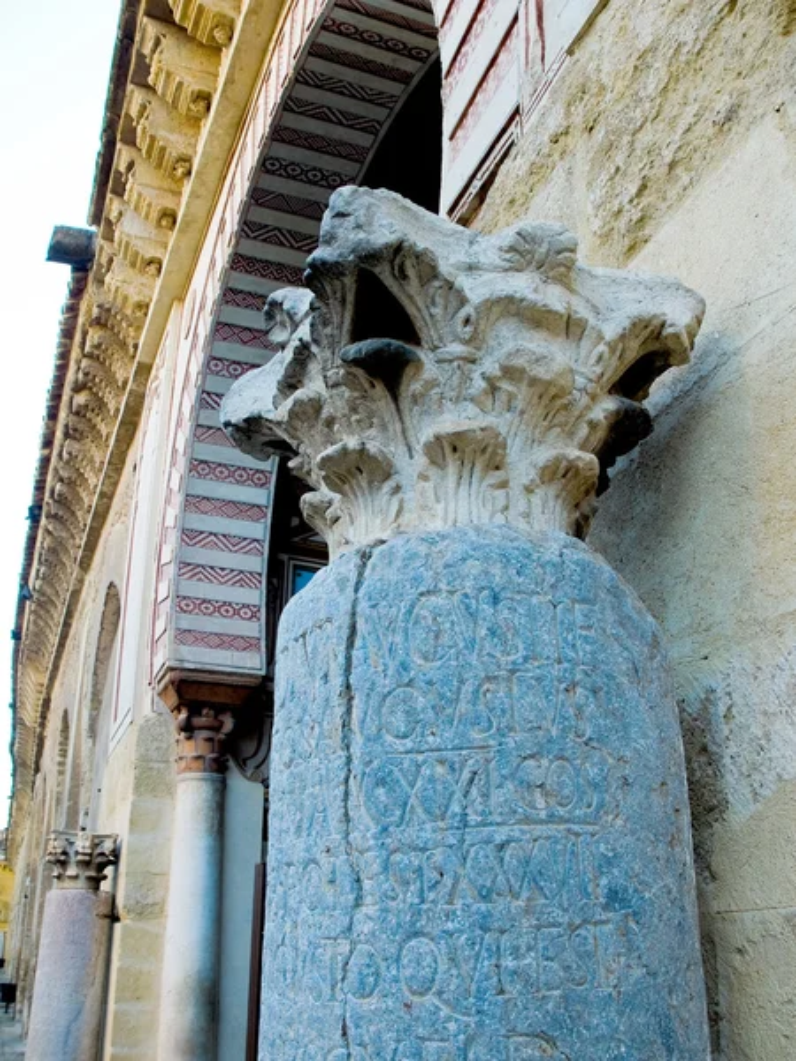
(1) How far away from the viewer does the corinthian capital near (455, 372) sit? Roughly is fine. Write numbers in words.
Solution: two hundred forty-four centimetres
(2) Along its longest axis, how long is the corinthian capital near (455, 372)? Roughly is fine. Write numbers in words.
Solution: sixty-nine centimetres
(3) Do you know how wide the blue-grey stone shaft is? Roughly is fine. Write numbers in words.
Solution: fifty-three centimetres
(4) Please tell me the depth of the blue-grey stone shaft as seen from the camera. Roughly is fine. Write numbers in words.
Solution: two hundred twelve centimetres
